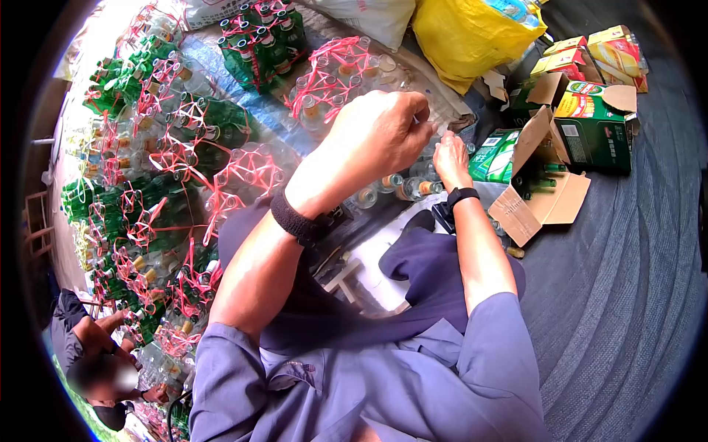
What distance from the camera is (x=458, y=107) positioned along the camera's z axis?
2.291 ft

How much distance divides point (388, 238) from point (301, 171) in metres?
0.58

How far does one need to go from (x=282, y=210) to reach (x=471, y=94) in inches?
33.14

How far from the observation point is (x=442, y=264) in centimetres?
43.4

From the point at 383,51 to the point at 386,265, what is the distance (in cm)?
74.8

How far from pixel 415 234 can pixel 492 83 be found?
685mm

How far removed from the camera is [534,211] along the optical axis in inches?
23.01

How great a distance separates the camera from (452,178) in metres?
0.40

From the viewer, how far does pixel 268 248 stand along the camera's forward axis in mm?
193

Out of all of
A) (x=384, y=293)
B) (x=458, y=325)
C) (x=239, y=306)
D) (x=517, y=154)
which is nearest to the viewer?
(x=239, y=306)

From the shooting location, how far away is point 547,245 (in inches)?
22.52

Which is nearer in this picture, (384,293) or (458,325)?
(458,325)

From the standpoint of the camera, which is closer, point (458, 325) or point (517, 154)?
point (458, 325)

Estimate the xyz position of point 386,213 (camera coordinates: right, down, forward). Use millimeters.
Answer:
(56, -25, 746)

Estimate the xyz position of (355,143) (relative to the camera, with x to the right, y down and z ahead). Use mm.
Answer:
(-11, -63, 176)

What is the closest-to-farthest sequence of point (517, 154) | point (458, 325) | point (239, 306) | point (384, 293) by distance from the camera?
point (239, 306)
point (458, 325)
point (517, 154)
point (384, 293)

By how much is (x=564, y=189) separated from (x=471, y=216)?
1.852 feet

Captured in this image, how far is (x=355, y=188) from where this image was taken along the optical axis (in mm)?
185

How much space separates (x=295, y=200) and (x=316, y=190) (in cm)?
2.2

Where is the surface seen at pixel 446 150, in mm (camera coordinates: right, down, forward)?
(154, -142, 422)

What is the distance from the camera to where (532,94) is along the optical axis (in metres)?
0.57

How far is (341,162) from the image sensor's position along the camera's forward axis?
0.18m
